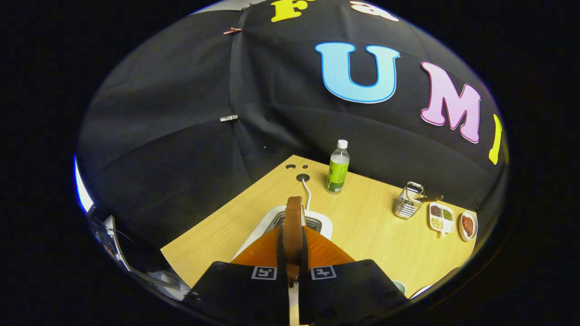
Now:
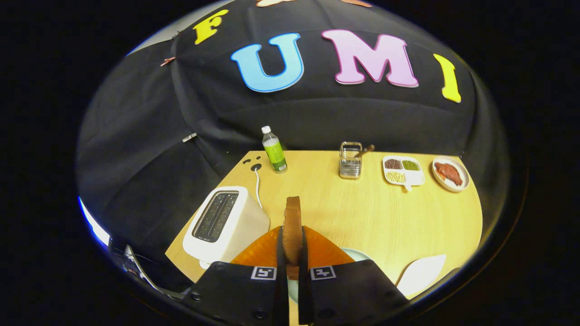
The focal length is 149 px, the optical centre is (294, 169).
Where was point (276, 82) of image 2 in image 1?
[361, 93]
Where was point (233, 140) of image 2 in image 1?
[278, 137]
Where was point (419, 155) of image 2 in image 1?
[453, 207]
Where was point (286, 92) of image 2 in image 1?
[366, 107]
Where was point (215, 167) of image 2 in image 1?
[246, 159]
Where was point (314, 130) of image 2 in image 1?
[377, 156]
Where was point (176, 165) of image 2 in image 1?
[203, 145]
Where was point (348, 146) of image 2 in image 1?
[411, 186]
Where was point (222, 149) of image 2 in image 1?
[260, 142]
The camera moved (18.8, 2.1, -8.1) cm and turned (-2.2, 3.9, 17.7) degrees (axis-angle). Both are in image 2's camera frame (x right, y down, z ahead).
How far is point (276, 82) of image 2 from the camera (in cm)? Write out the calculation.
Same point in image 1: (361, 93)
Lens distortion: too large to triangulate
Estimated depth: about 54.9 cm
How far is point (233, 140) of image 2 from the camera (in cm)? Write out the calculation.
Same point in image 1: (278, 137)
Lens distortion: too large to triangulate
Estimated depth: about 88.7 cm
